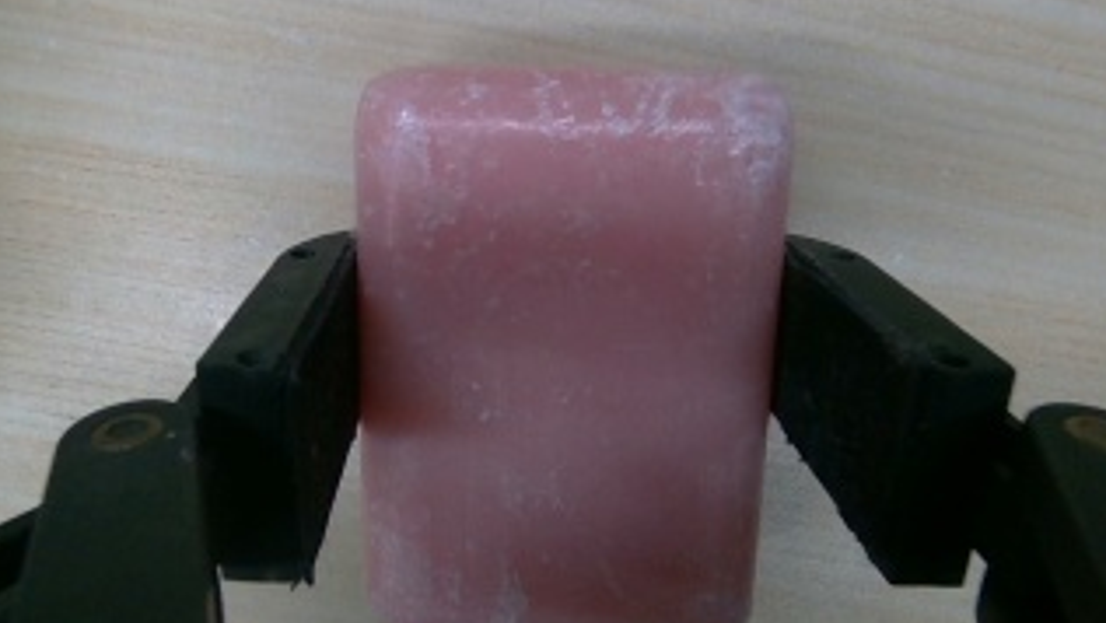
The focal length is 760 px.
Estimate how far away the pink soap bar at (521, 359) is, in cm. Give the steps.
True size ≈ 4.3 cm
Opposite edges: (367, 356), (769, 365)
Size in pixels = √((769 - 367)² + (365 - 356)²) = 402 px
Distance = focal length · true size / size in pixels = 760 · 4.3 / 402 = 8.1 cm
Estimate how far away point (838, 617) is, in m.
0.127
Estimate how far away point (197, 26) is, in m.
0.117
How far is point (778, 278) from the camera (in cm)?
8.0
